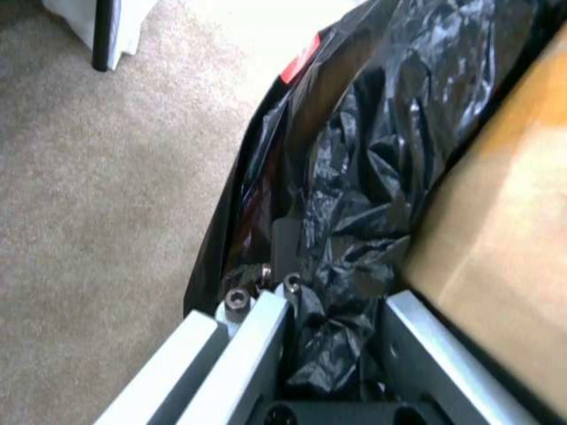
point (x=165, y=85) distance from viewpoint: 61 centimeters
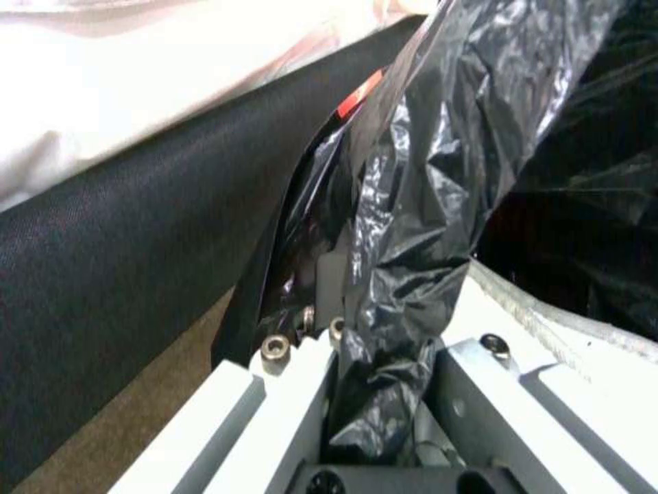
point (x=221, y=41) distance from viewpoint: 19 centimeters
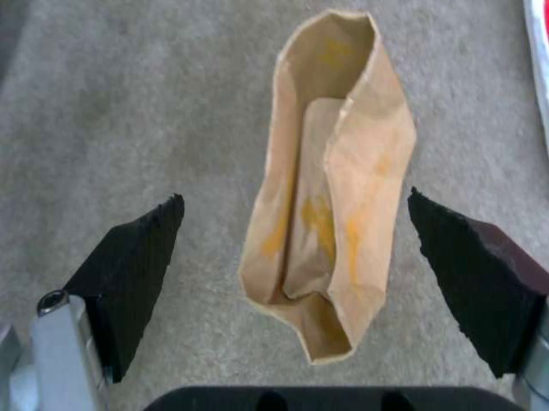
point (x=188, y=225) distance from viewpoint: 28 centimeters
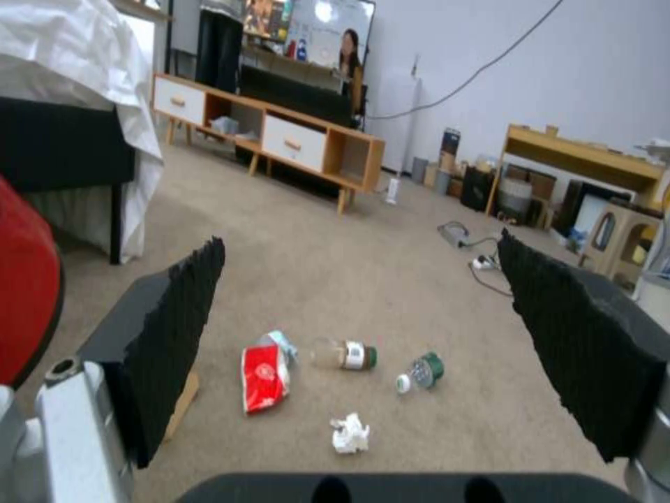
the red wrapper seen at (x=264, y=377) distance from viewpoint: 70 centimeters
